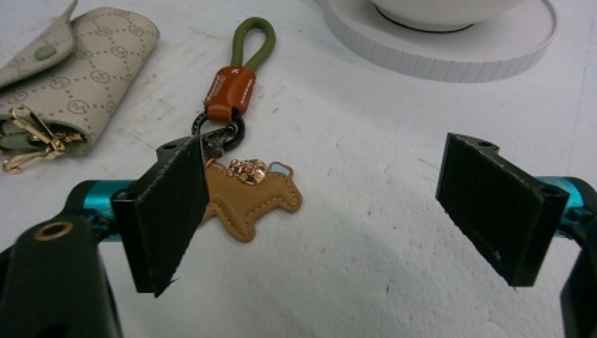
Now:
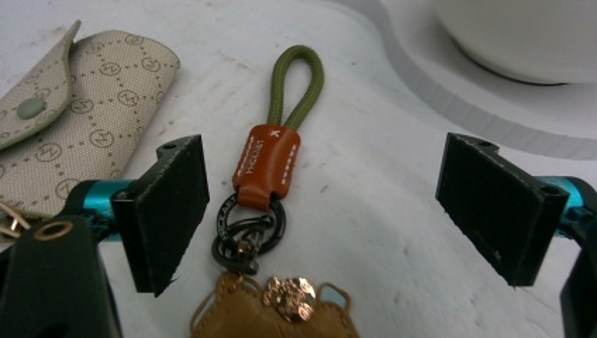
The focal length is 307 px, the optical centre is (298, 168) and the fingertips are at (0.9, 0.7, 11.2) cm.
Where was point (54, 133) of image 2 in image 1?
[63, 71]
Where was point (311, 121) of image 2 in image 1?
[265, 69]
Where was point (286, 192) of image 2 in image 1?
[245, 109]
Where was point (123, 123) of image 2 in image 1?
[116, 68]
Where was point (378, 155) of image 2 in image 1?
[317, 87]
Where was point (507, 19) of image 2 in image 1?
out of view
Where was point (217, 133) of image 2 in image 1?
[191, 80]
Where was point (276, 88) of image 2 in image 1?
[237, 44]
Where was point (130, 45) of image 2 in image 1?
[118, 16]
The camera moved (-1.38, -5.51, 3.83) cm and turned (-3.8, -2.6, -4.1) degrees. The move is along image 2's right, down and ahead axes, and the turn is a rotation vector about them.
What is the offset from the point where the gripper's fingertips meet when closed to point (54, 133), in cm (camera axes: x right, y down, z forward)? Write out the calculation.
In image 1: (63, 71)
Lens distortion: small
With the camera's turn undone = (63, 71) rotated by (3.8, 2.6, 4.1) degrees = (87, 36)
Shift in y = 36 - 133 = -97 px
Pixels from centre = 36 - 168 = -132 px
Depth = (focal length * move down - pixels from centre * move ahead) / shift = (307 * (-5.51) - (-132) * 3.83) / (-97) = (-1691.57 - (-505.56)) / (-97) = -1186.01 / (-97) = 12.2 cm
Right of the camera = (x - centre x) * depth / focal length = (54 - 298) * 12.2 / 307 = -9.7 cm
Down from the camera = (y - centre y) * depth / focal length = (133 - 168) * 12.2 / 307 = -1.4 cm
Offset = (right, down, depth) - fingertips = (-9.7, -1.4, 12.2) - (0.9, 0.7, 11.2) = (-10.6, -2.1, 1.0) cm
Would the fingertips close on that exact spot? no
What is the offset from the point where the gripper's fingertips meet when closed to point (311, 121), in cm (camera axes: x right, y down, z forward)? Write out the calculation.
In image 1: (265, 69)
Lens distortion: small
With the camera's turn undone = (265, 69) rotated by (3.8, 2.6, 4.1) degrees = (286, 45)
Shift in y = 45 - 121 = -76 px
Pixels from centre = 45 - 168 = -123 px
Depth = (focal length * move down - pixels from centre * move ahead) / shift = (307 * (-5.51) - (-123) * 3.83) / (-76) = (-1691.57 - (-471.09)) / (-76) = -1220.48 / (-76) = 16.1 cm
Right of the camera = (x - centre x) * depth / focal length = (311 - 298) * 16.1 / 307 = 0.7 cm
Down from the camera = (y - centre y) * depth / focal length = (121 - 168) * 16.1 / 307 = -2.5 cm
Offset = (right, down, depth) - fingertips = (0.7, -2.5, 16.1) - (0.9, 0.7, 11.2) = (-0.2, -3.2, 4.9) cm
Would the fingertips close on that exact spot? no
